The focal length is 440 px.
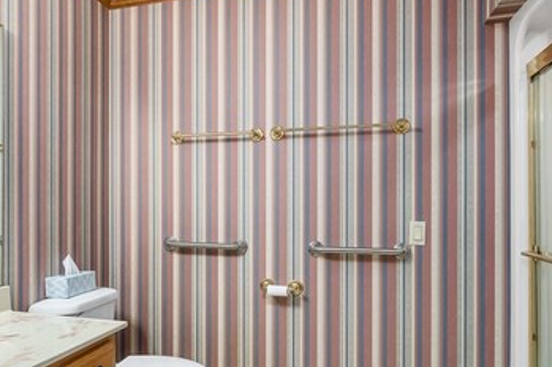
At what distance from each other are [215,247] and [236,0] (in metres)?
1.27

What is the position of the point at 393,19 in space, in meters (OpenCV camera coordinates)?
(0.52, -0.75, 2.19)

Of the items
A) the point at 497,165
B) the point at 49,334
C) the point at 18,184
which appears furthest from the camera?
the point at 497,165

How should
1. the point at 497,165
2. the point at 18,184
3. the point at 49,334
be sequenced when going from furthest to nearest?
1. the point at 497,165
2. the point at 18,184
3. the point at 49,334

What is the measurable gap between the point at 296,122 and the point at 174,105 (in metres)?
0.67

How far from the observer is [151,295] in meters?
2.30

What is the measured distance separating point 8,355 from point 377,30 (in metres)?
2.00

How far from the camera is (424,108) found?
7.00ft

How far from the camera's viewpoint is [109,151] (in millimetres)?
2414

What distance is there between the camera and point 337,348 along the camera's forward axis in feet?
6.97

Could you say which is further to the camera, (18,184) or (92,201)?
(92,201)

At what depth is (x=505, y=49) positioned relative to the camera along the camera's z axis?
2.12 meters

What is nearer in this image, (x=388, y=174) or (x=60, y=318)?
(x=60, y=318)

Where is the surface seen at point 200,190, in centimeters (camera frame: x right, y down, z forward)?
(-41, 4, 230)

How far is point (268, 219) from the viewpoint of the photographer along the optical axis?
222cm

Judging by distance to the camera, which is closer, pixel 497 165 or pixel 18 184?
pixel 18 184

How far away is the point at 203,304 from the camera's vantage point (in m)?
2.25

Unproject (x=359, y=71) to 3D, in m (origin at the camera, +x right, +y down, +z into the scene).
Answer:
(0.38, -0.52, 2.19)

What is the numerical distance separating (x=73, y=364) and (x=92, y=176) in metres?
1.26

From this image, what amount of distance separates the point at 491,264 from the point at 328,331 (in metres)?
0.79

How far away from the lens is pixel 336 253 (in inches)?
84.6

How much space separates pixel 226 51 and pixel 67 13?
801 millimetres

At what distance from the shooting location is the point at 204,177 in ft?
7.53
